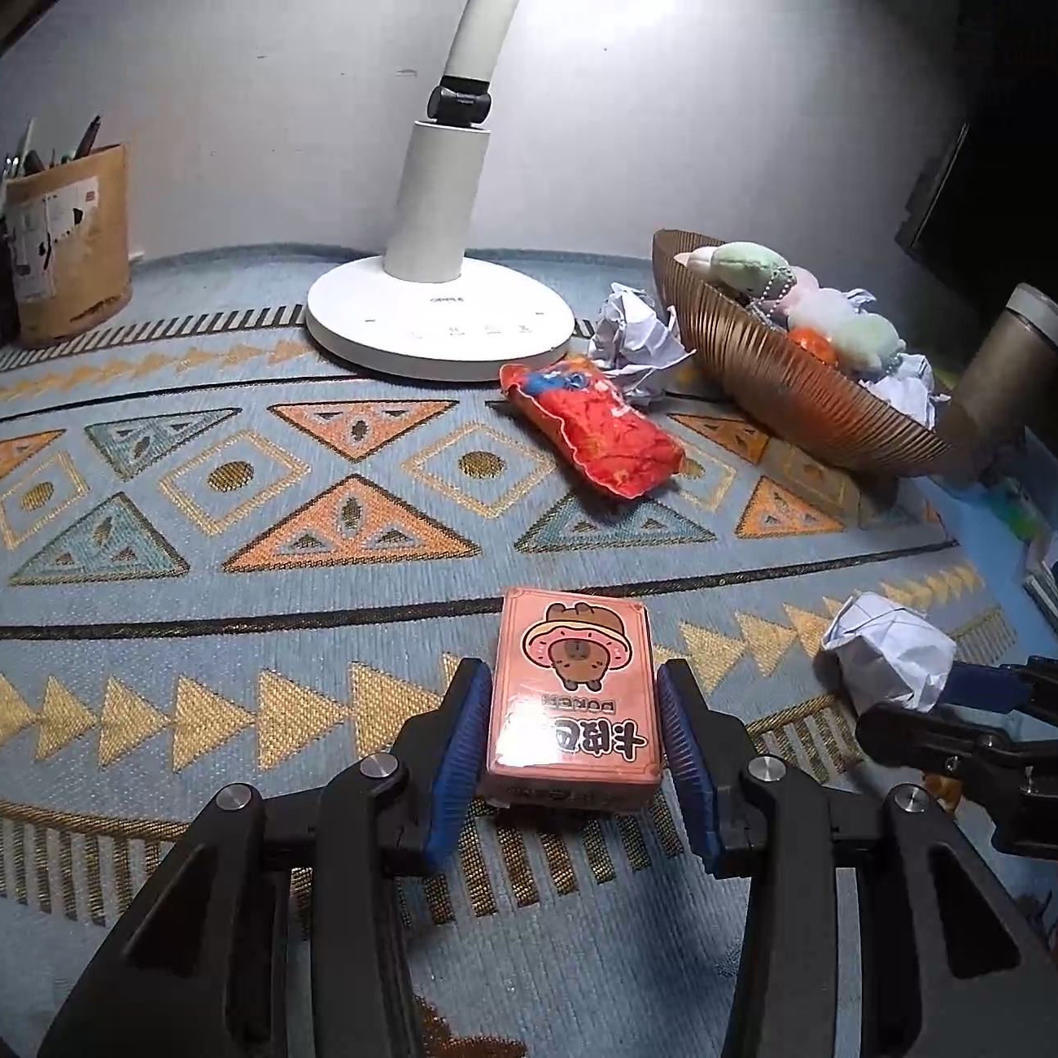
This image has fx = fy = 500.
Query: How wide is the cartoon bear located at (577, 640), so I know how far to open the claw, in centimeters?
Result: Approx. 2.3 cm
Query: I need to know which of the white desk lamp located at (423, 310) and the cartoon bear located at (577, 640) is farther from the camera.
Result: The white desk lamp
Query: What's the as-the-crow-flies distance from the red snack bag located at (582, 413) to the white desk lamp located at (423, 310), in centimeters?
Result: Approx. 11.5 cm
